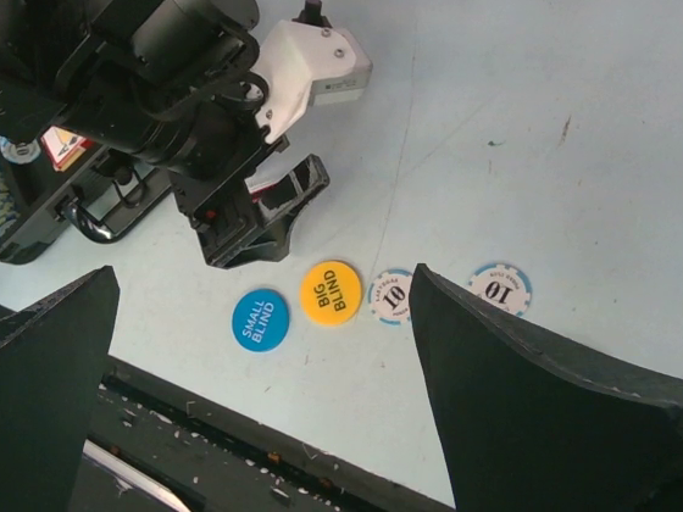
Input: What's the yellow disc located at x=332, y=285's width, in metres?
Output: 0.049 m
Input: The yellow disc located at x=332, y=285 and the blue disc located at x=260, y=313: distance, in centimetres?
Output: 6.5 cm
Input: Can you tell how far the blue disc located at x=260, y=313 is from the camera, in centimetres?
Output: 42.9 cm
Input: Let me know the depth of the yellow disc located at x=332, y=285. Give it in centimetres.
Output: 40.9 cm
